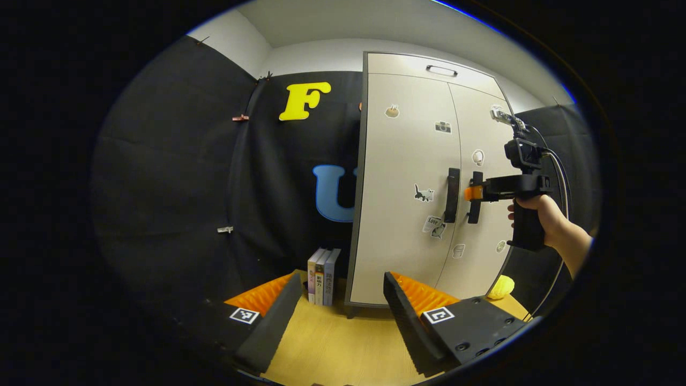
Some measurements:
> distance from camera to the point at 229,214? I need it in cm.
80.3 centimeters.
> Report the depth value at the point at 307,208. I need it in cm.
87.9 centimeters.
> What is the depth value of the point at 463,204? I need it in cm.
36.9 centimeters.
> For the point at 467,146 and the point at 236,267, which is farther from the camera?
The point at 236,267.
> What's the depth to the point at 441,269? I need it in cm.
39.0 centimeters.
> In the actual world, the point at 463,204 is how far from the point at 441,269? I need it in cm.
21.8 centimeters.
